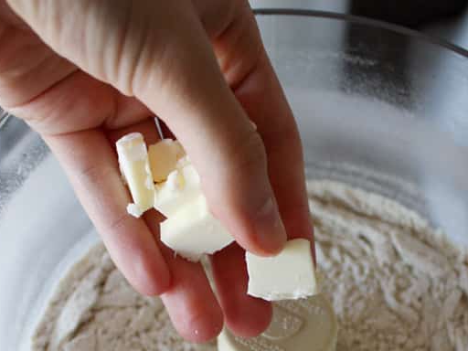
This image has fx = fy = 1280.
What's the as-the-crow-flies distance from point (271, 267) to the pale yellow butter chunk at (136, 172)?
roughly 44 mm
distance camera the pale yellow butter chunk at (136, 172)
roughly 332 mm
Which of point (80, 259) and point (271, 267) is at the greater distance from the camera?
point (80, 259)
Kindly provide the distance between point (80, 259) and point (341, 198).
roughly 86 mm
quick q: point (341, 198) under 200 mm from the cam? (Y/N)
N
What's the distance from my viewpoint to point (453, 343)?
roughly 373 mm
